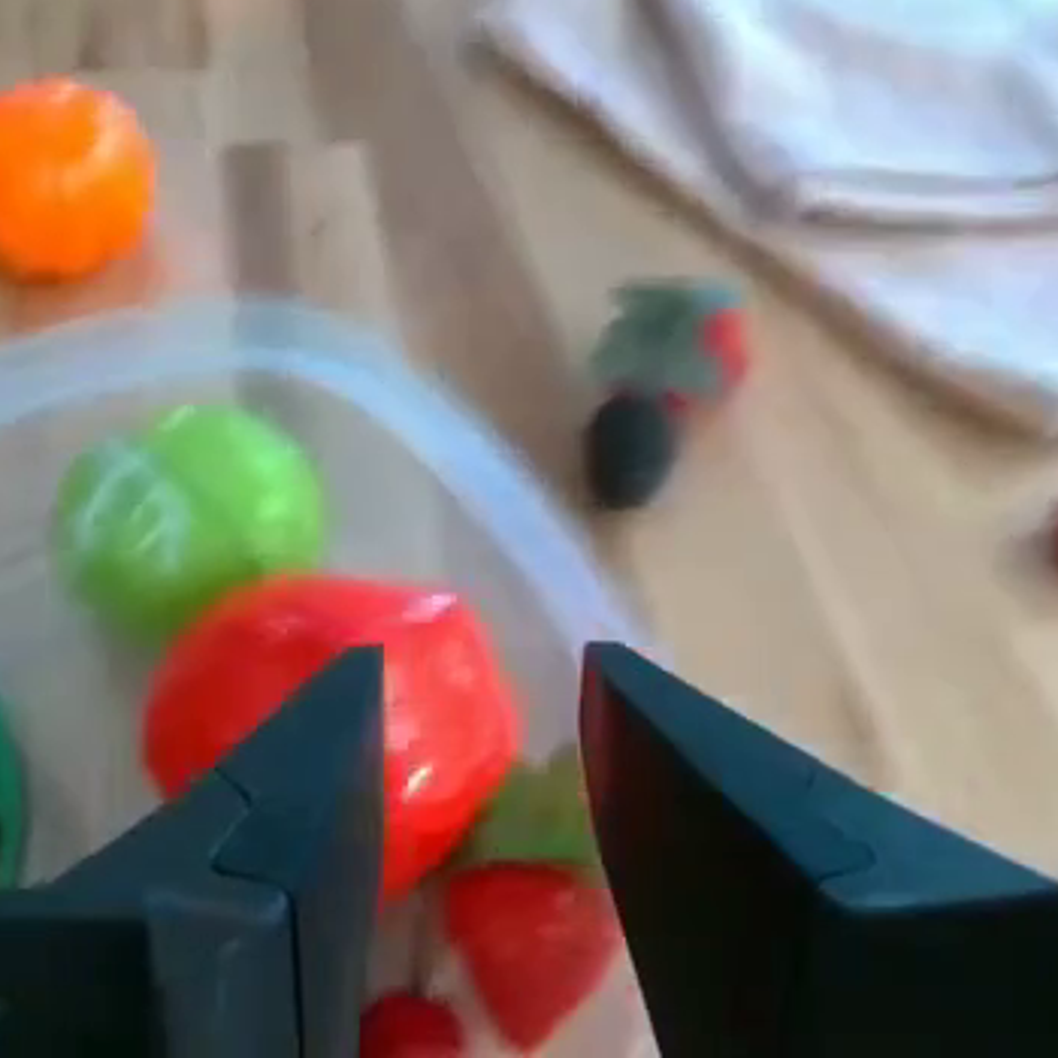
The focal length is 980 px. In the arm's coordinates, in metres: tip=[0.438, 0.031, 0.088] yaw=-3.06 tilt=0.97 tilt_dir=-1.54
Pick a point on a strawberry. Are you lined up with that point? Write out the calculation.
Strawberry: pixel (527, 917)
Spot straight below the gripper: (458, 809)
Offset right in the picture ≈ 0.012 m
Offset up in the picture ≈ -0.011 m
Picture right, in the arm's axes = (cos(yaw), sin(yaw)) = (cos(-3.06), sin(-3.06)) = (-0.997, -0.082)
Picture up, in the arm's axes = (-sin(yaw), cos(yaw)) = (0.082, -0.997)
Move = offset right * picture right + offset up * picture up = 0.012 * (-0.997, -0.082) + (-0.011) * (0.082, -0.997) = (-0.013, 0.010) m
Goal = tip + move = (0.438, 0.031) + (-0.013, 0.010) = (0.425, 0.041) m
Length of the move = sqrt((-0.013)^2 + 0.010^2) = 0.016 m
Lined up (within 0.02 m)? 0.016 < 0.02, so yes
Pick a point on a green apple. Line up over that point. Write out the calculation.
Green apple: pixel (191, 497)
Spot straight below the gripper: (458, 809)
Offset right in the picture ≈ -0.046 m
Offset up in the picture ≈ 0.055 m
Picture right, in the arm's axes = (cos(yaw), sin(yaw)) = (cos(-3.06), sin(-3.06)) = (-0.997, -0.082)
Picture up, in the arm's axes = (-sin(yaw), cos(yaw)) = (0.082, -0.997)
Move = offset right * picture right + offset up * picture up = -0.046 * (-0.997, -0.082) + 0.055 * (0.082, -0.997) = (0.050, -0.051) m
Goal = tip + move = (0.438, 0.031) + (0.050, -0.051) = (0.488, -0.020) m
Length of the move = sqrt(0.050^2 + (-0.051)^2) = 0.071 m
Lined up before moving (within 0.02 m)? 0.071 >= 0.02, so no
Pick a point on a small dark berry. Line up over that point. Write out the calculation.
Small dark berry: pixel (630, 433)
Spot straight below the gripper: (458, 809)
Offset right in the picture ≈ 0.046 m
Offset up in the picture ≈ 0.100 m
Picture right, in the arm's axes = (cos(yaw), sin(yaw)) = (cos(-3.06), sin(-3.06)) = (-0.997, -0.082)
Picture up, in the arm's axes = (-sin(yaw), cos(yaw)) = (0.082, -0.997)
Move = offset right * picture right + offset up * picture up = 0.046 * (-0.997, -0.082) + 0.100 * (0.082, -0.997) = (-0.038, -0.103) m
Goal = tip + move = (0.438, 0.031) + (-0.038, -0.103) = (0.400, -0.072) m
Length of the move = sqrt((-0.038)^2 + (-0.103)^2) = 0.110 m
Lined up before moving (within 0.02 m)? 0.110 >= 0.02, so no
